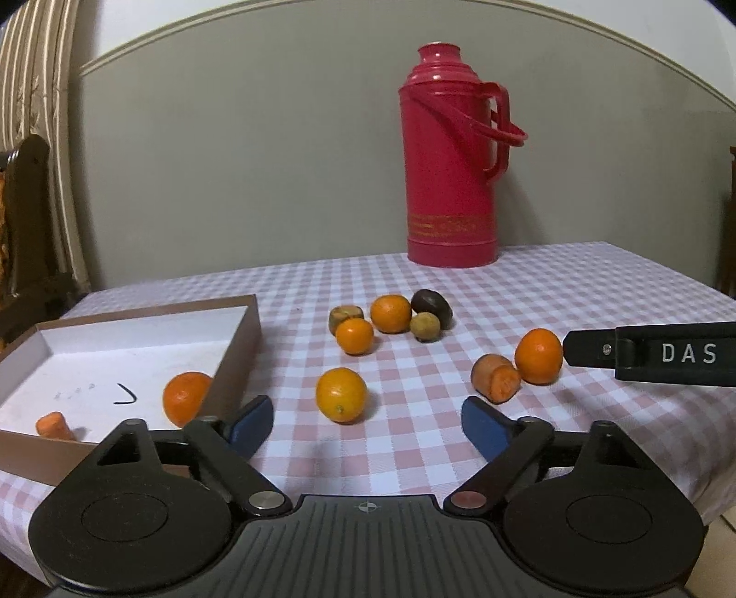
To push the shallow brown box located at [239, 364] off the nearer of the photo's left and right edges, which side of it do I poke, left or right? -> right
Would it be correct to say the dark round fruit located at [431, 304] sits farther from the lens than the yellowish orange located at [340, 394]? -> yes
